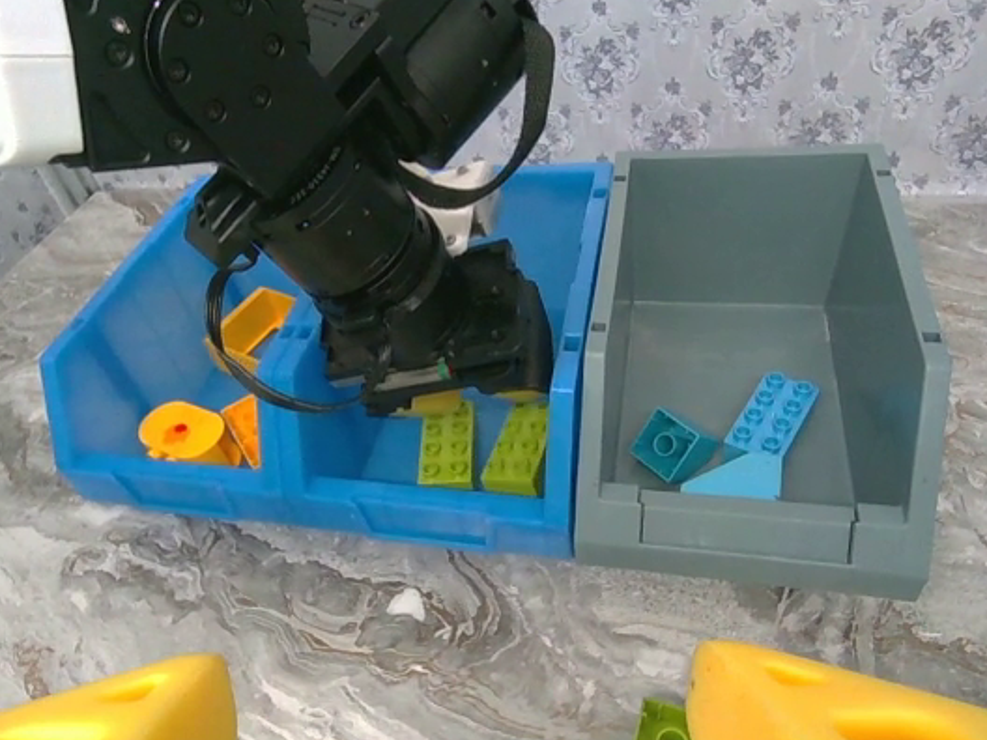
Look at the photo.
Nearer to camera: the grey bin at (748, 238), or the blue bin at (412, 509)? the blue bin
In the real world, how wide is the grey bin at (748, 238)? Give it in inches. 5.9 inches
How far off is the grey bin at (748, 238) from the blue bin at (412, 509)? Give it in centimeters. 28.5 centimeters
